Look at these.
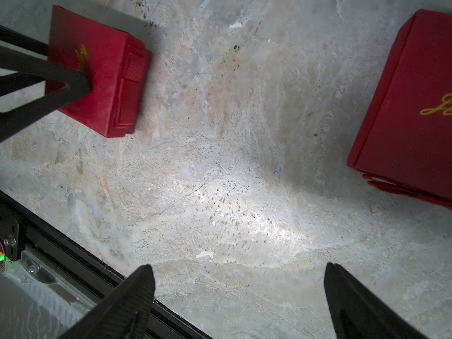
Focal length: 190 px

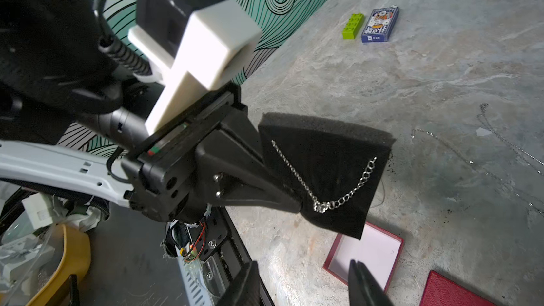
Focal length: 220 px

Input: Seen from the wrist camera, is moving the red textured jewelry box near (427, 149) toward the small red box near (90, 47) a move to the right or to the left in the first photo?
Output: left
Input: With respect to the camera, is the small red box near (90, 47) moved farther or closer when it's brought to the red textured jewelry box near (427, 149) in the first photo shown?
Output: closer
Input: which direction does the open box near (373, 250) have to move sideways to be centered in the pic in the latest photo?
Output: left
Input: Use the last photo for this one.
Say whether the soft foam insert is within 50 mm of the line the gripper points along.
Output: yes
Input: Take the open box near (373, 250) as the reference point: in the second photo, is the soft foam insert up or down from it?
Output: up
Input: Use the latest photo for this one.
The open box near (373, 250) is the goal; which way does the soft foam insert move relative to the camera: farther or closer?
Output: farther
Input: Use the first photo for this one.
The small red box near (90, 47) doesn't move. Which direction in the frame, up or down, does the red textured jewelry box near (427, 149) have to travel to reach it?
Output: up
